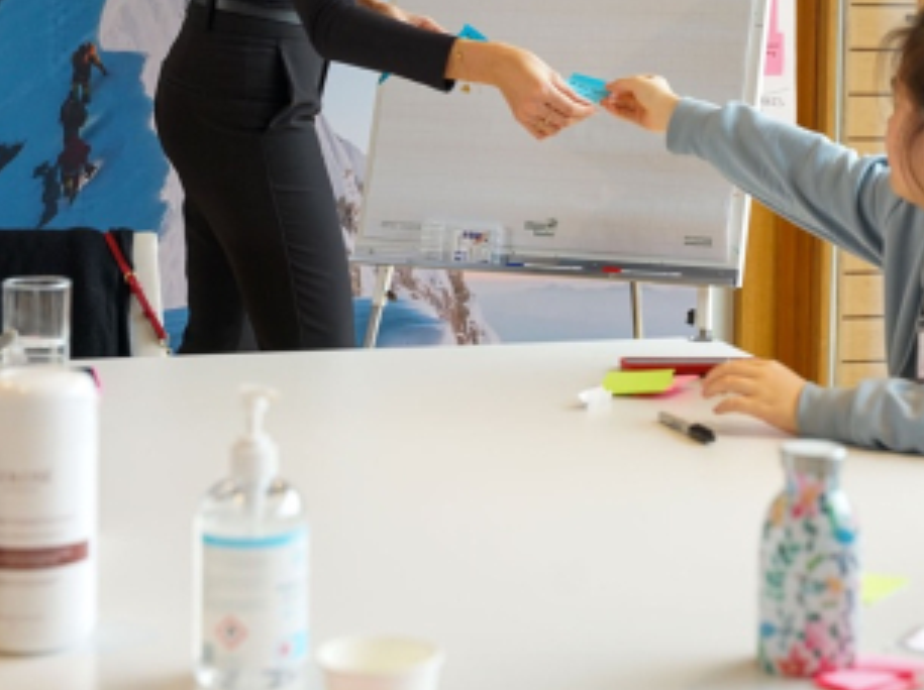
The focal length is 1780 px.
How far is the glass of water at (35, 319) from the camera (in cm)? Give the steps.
Edge pixels: (35, 275), (35, 363)
True size: about 8.8 cm
Apparent size = 363 - 275 = 88 px
Depth = focal length * true size / apparent size = 1780 * 8.8 / 88 = 178.0 cm
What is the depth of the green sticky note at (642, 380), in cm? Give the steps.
Edge pixels: (601, 383), (674, 381)
True size: about 8.6 cm
Apparent size = sqrt((674 - 601)^2 + (383 - 381)^2) = 73 px
Depth = focal length * true size / apparent size = 1780 * 8.6 / 73 = 209.7 cm
